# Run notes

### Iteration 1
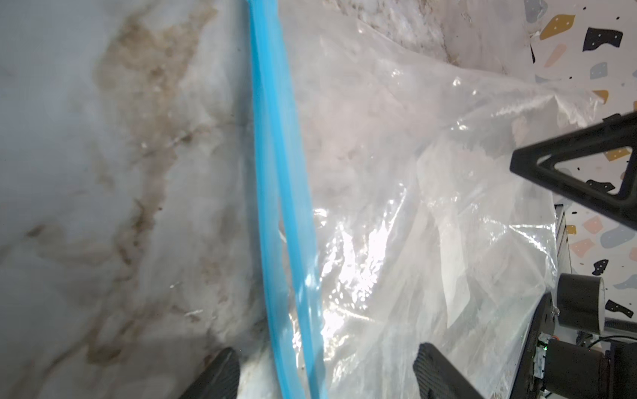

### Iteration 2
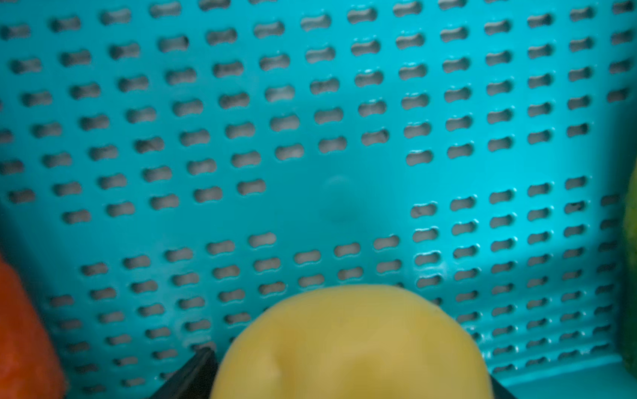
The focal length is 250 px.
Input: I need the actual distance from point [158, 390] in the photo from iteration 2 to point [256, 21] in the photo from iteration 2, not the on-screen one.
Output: 10.8 cm.
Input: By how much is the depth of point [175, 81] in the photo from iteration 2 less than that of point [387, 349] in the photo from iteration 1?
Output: 6.5 cm.
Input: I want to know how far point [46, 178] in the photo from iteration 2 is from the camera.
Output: 8.6 cm.
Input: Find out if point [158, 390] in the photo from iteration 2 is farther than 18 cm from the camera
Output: No.
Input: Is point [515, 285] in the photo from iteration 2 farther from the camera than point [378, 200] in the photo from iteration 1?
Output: No.
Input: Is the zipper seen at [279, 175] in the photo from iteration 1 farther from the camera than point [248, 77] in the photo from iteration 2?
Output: Yes.
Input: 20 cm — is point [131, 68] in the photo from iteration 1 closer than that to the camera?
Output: Yes.
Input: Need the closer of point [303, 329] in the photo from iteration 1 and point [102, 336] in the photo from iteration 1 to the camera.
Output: Point [102, 336] in the photo from iteration 1.
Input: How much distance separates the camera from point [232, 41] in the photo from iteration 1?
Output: 10.7 cm.
